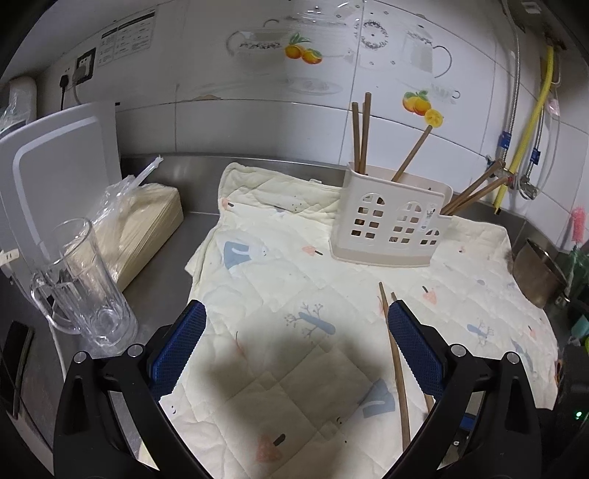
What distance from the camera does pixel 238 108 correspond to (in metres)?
0.352

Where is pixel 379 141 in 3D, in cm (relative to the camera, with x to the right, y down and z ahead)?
(15.7, -18.2, 38.1)

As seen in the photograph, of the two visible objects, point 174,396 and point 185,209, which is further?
point 185,209

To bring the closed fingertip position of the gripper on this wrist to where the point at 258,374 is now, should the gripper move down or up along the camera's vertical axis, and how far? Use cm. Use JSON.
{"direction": "down", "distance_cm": 9.6}

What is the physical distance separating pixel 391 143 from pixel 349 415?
0.432 metres

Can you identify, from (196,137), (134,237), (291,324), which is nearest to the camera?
(291,324)

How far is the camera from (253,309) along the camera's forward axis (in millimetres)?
253

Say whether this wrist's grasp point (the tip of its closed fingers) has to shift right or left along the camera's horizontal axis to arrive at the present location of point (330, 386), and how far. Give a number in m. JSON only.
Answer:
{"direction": "right", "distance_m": 0.033}

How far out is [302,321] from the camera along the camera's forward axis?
24.9cm

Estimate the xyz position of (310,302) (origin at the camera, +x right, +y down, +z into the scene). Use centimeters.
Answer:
(1.7, 8.0, 27.4)

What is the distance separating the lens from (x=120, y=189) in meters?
0.251

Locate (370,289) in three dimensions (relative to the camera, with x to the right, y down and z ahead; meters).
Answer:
(0.105, 0.073, 0.305)

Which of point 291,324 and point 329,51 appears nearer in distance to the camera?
point 291,324

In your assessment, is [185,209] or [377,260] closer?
[377,260]

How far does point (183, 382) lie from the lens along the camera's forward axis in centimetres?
16.2

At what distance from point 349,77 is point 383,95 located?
0.234 feet

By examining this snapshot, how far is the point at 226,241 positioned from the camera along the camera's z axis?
0.323 meters

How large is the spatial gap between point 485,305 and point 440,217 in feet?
0.617

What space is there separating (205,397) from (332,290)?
8.05 inches

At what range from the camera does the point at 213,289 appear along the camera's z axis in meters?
0.266

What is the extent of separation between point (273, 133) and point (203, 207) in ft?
0.658

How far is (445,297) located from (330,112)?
14.54 inches

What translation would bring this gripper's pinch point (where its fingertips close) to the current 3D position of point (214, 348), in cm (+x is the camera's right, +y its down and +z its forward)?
(-8.2, 7.6, 6.7)

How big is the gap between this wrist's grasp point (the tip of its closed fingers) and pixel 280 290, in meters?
0.159

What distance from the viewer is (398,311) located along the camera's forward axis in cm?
9.6

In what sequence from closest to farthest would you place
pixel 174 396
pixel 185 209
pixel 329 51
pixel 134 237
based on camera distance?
pixel 174 396
pixel 134 237
pixel 329 51
pixel 185 209

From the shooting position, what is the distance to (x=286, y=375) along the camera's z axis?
7.47 inches
